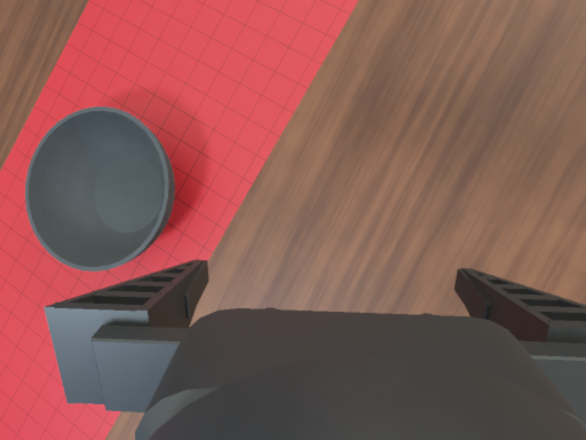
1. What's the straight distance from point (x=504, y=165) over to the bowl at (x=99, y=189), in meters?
About 0.295m
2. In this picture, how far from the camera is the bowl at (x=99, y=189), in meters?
About 0.300m
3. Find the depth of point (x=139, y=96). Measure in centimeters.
About 30.0cm
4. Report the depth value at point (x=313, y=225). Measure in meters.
About 0.268m
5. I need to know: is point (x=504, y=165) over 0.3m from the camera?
No
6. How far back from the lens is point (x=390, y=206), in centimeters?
About 25.7cm
